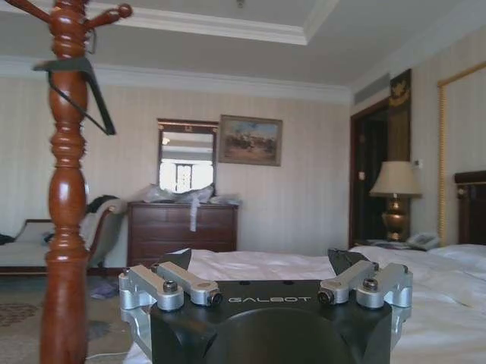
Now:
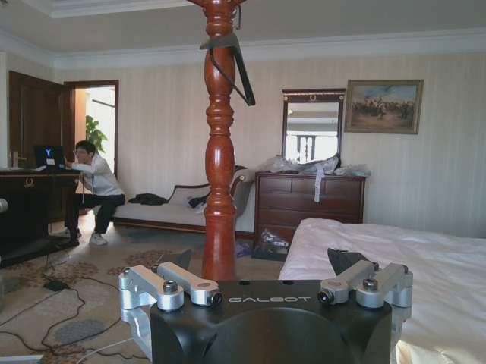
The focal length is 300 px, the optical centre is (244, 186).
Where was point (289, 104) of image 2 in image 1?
[164, 133]
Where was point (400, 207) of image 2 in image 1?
[269, 231]
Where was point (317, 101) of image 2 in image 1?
[191, 132]
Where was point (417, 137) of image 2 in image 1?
[280, 169]
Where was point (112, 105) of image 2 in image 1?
out of view
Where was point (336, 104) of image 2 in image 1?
[210, 136]
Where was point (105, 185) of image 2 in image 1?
out of view
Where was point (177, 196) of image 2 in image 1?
[28, 232]
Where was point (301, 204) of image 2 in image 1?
[177, 234]
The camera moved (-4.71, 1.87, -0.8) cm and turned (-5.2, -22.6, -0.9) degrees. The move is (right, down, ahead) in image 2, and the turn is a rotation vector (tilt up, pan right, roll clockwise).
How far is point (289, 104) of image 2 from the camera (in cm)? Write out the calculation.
Same point in image 1: (164, 133)
Lens distortion: small
Without the rotation = (164, 133) rotated by (5.2, 22.6, 0.9) degrees = (285, 105)
Parallax in x = 285 - 289 = -4 px, too small to triangulate
Estimated depth ≈ 367.8 cm
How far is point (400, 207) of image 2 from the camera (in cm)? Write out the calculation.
Same point in image 1: (269, 231)
Lens distortion: small
Without the rotation = (269, 231) rotated by (5.2, 22.6, 0.9) degrees = (398, 208)
Parallax in x = 398 - 400 = -2 px, too small to triangulate
Estimated depth ≈ 349.6 cm
